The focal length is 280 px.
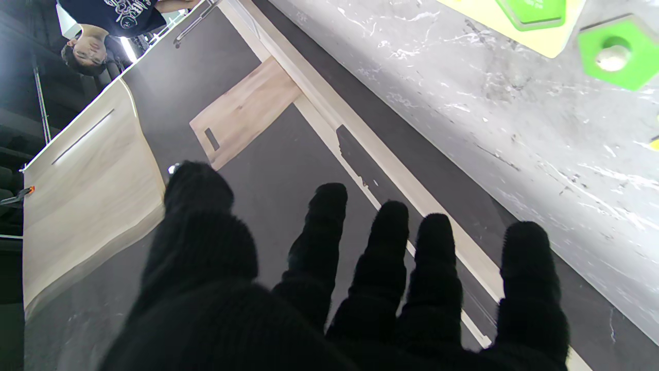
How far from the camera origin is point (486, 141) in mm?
325

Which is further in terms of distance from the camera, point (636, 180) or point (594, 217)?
point (594, 217)

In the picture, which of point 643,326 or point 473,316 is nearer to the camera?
point 643,326

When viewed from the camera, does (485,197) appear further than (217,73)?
No

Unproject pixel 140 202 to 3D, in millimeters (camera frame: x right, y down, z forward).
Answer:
(-451, 49, 658)

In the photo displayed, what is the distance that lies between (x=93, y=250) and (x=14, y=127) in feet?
9.916

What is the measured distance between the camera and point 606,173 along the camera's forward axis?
208 millimetres

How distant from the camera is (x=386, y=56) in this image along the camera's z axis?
37.8cm

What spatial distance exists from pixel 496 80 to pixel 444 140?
192mm

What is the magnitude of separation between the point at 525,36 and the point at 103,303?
79.9 cm

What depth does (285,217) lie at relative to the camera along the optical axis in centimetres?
59.9

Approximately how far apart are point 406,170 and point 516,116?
0.950 ft

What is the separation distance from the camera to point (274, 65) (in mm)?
770

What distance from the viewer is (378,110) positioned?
602mm

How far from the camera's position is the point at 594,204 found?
245 millimetres

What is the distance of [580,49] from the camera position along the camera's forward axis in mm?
158

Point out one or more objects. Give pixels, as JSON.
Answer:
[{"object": "dark printed shirt", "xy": [109, 23]}]

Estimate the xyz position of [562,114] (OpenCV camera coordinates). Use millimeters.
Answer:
(169, -49, 204)
